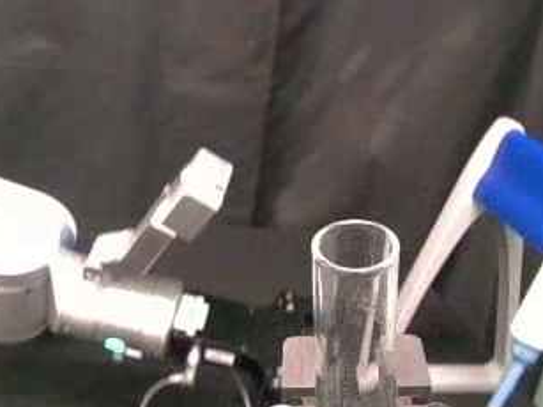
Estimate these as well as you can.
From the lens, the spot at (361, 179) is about 97.7cm away.
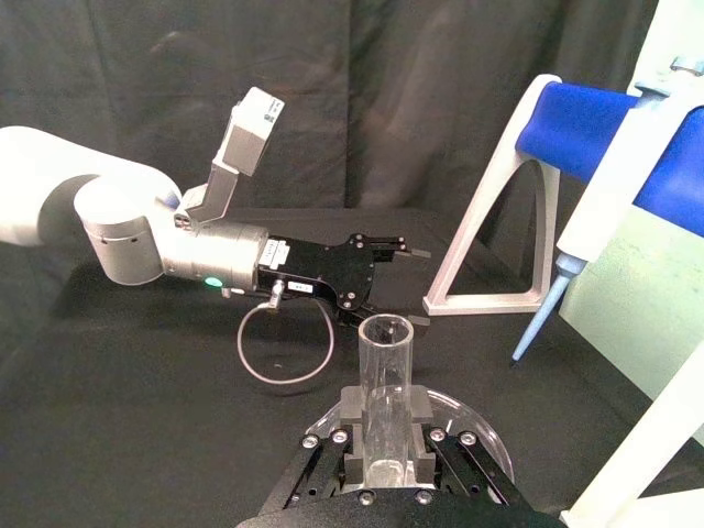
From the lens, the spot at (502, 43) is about 71.2cm away.
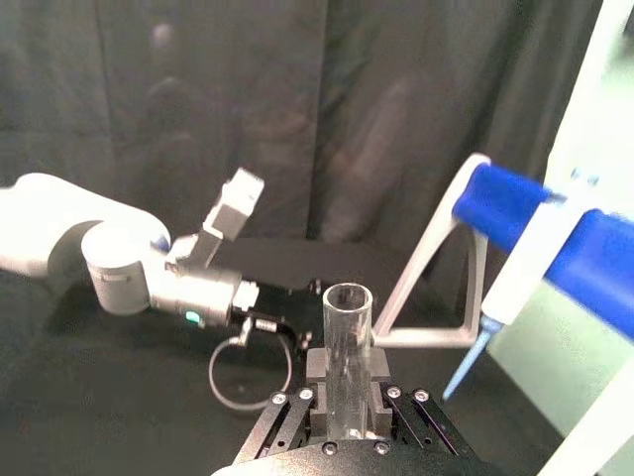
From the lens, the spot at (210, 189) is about 77.2cm away.
